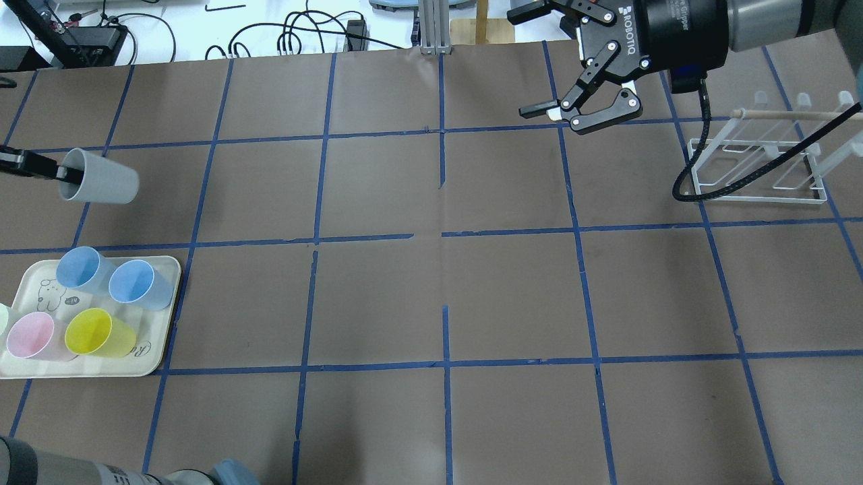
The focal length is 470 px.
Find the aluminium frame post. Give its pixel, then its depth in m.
(434, 14), 0.969 m
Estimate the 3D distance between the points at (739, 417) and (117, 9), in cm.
172.9
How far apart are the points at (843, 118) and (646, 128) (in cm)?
65.5
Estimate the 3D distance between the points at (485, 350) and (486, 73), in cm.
60.8
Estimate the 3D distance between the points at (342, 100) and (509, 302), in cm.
57.4
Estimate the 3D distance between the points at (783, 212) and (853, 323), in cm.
21.5
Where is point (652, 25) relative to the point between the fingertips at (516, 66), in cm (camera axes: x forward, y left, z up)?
-8.6, -8.9, -0.1
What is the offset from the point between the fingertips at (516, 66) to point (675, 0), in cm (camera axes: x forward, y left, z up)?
-9.6, -10.2, 1.4
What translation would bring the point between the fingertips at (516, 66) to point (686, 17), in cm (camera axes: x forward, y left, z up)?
-9.6, -11.0, 0.0
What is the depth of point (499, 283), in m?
0.836
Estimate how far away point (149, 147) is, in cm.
100.7
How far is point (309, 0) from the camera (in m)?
1.285
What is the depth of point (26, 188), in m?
0.986
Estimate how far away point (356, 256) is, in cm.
87.4
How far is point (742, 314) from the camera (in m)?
0.797
